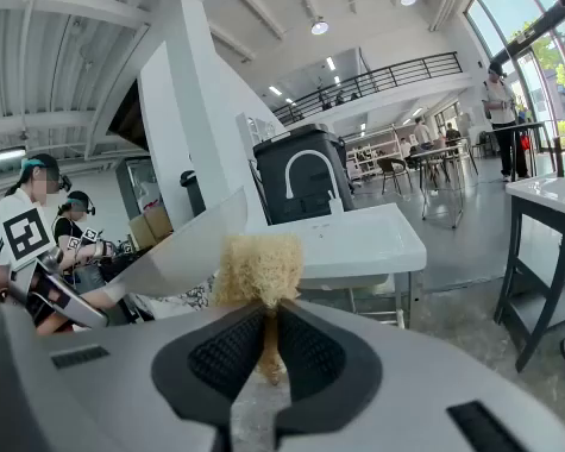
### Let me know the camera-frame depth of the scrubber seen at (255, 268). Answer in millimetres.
about 108 mm

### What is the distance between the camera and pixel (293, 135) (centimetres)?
about 99.3 cm

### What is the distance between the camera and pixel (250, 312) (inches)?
about 3.7 in

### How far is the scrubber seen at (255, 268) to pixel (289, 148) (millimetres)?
about 1102 mm

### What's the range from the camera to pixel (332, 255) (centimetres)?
about 53.2 cm

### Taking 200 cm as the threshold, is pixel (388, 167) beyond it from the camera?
yes

